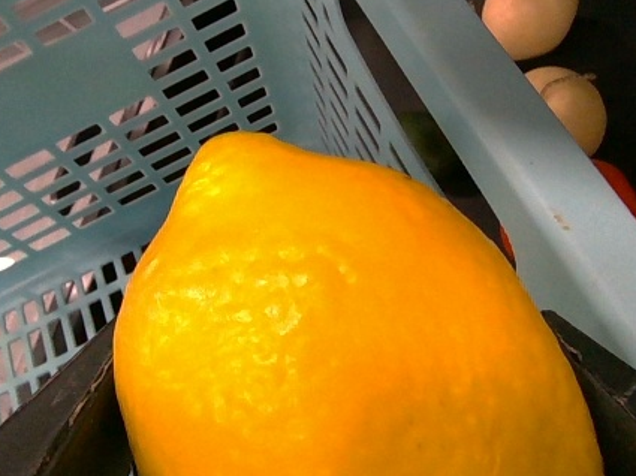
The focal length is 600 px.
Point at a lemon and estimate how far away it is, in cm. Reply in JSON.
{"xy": [343, 377], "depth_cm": 6.6}
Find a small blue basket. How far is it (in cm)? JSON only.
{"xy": [30, 56], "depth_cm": 25.1}
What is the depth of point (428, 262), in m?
0.073
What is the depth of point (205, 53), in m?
0.281
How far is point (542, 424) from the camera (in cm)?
6.9
